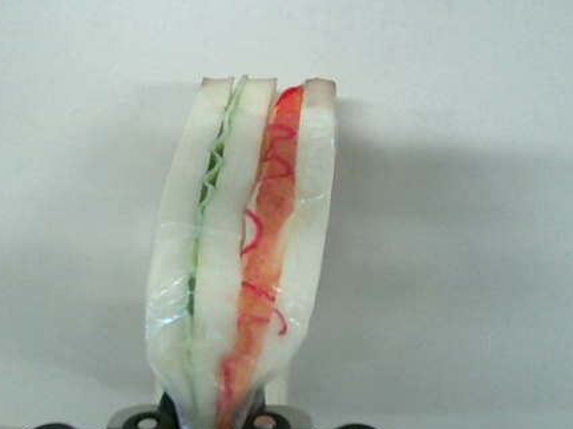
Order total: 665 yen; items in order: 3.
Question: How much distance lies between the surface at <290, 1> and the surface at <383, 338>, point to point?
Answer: 15.6 centimetres.

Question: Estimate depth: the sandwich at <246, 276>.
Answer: 12.6 centimetres.

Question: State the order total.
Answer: The order total is 665 yen.

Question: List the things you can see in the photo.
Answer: wrapped sandwich, black gripper parts, pale surface

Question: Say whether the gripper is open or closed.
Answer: The gripper looks closed on the item it is holding.

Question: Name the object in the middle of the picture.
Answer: a sandwich in clear wrap

